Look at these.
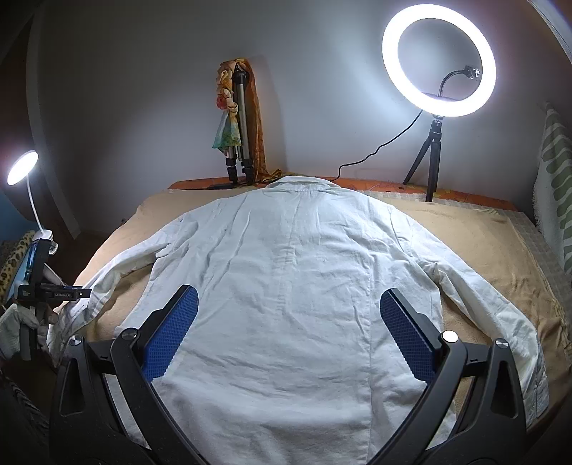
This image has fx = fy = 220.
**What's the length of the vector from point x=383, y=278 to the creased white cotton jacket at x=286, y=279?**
0.140 metres.

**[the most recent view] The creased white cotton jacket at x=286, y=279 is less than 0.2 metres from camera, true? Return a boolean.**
False

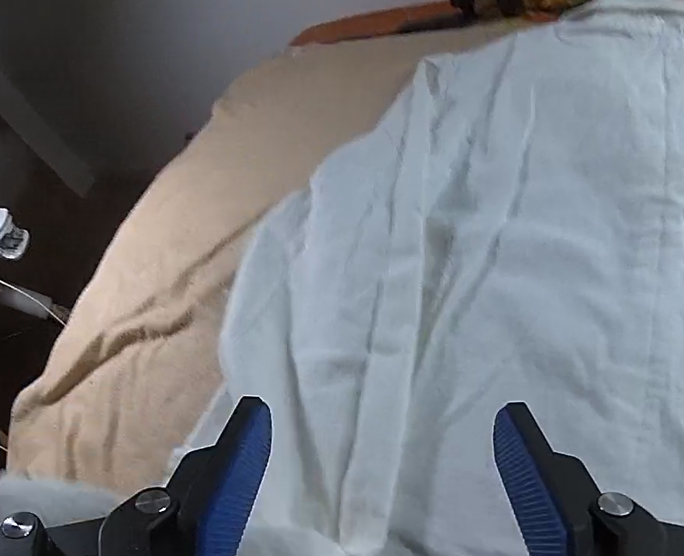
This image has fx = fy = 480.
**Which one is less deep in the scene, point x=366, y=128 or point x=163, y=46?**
Point x=366, y=128.

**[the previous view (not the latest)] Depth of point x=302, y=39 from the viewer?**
0.373 metres.

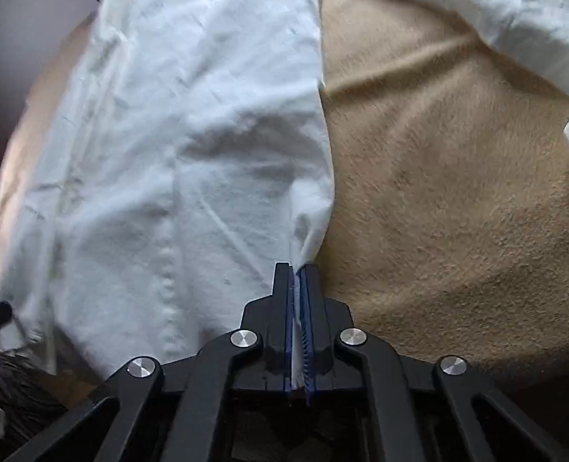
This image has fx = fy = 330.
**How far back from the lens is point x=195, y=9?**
0.250 metres.

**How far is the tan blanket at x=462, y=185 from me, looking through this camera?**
0.122 metres.

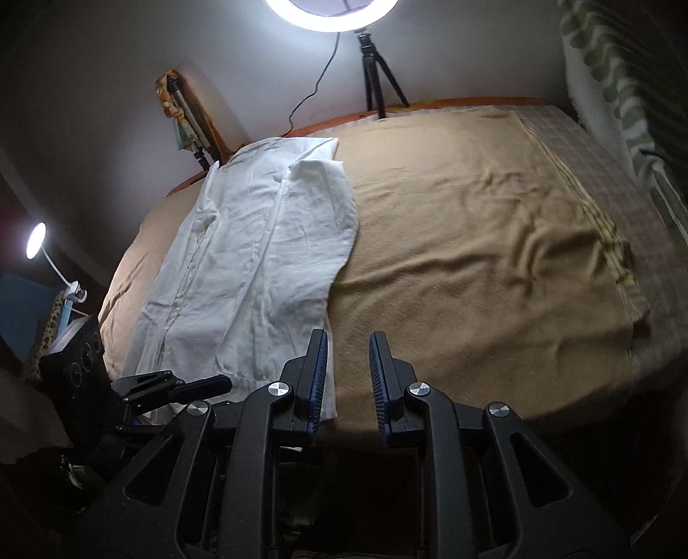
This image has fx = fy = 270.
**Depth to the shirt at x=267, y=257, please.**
0.328 metres.

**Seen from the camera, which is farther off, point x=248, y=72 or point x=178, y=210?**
Point x=178, y=210.

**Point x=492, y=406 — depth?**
0.064 metres.

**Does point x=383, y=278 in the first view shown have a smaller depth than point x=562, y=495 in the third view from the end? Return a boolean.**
False

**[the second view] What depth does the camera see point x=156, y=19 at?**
0.745 metres.

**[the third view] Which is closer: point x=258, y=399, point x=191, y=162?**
Point x=258, y=399.

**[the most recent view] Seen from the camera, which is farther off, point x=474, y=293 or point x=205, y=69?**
Point x=205, y=69.

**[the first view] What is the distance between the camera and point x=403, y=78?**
0.328 metres.

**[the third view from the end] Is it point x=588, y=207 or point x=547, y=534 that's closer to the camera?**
Point x=547, y=534.

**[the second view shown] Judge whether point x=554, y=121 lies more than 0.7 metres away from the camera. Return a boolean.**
False

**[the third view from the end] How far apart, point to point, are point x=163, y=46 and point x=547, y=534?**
0.960 metres.

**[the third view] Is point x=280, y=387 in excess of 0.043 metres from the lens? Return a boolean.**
True

